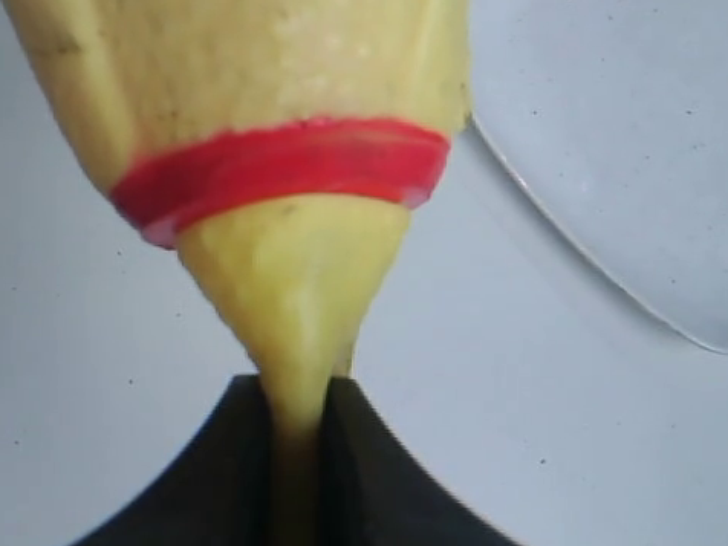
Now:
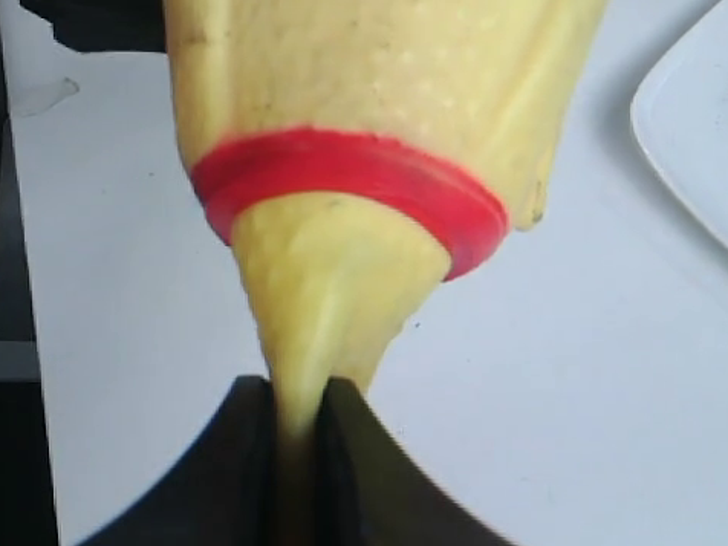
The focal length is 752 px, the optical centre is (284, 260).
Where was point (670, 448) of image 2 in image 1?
[428, 340]
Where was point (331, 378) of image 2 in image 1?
moved
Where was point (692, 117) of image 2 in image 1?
[488, 30]
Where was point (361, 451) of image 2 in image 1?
on the gripper
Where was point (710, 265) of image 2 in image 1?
[484, 174]
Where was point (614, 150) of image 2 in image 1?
hidden
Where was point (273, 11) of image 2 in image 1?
moved
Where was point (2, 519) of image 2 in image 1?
out of view
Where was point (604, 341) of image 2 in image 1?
hidden
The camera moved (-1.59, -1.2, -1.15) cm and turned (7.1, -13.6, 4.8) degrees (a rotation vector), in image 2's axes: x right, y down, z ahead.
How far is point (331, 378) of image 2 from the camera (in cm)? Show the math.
In image 1: it moved, so can't triangulate
Depth by eye ≈ 11.5 cm
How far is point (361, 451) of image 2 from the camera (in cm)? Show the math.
In image 1: it moves with the camera, so can't triangulate
Depth by eye ≈ 9.0 cm
